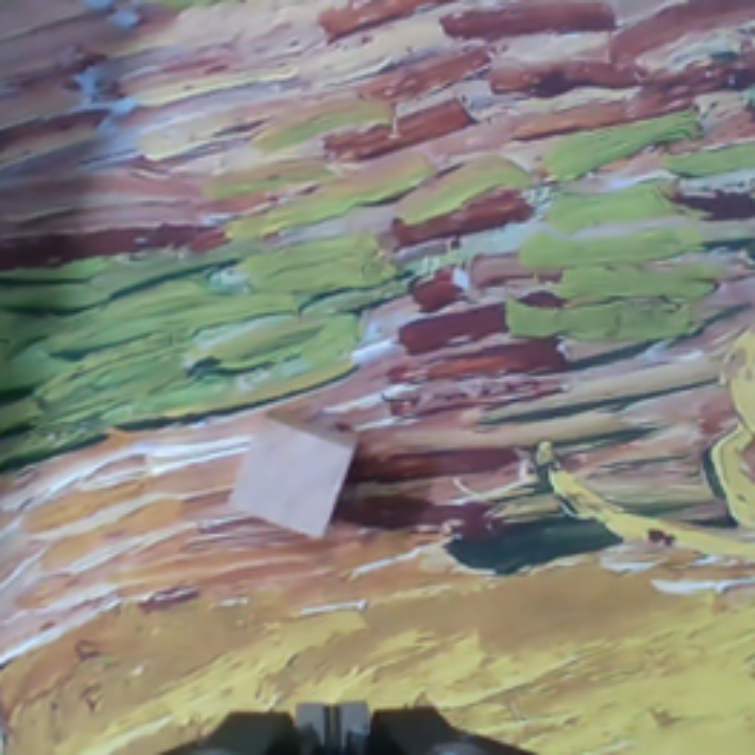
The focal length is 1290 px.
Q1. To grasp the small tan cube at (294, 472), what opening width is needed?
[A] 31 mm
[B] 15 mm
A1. A

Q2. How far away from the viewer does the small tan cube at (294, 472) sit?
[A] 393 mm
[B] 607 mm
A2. A

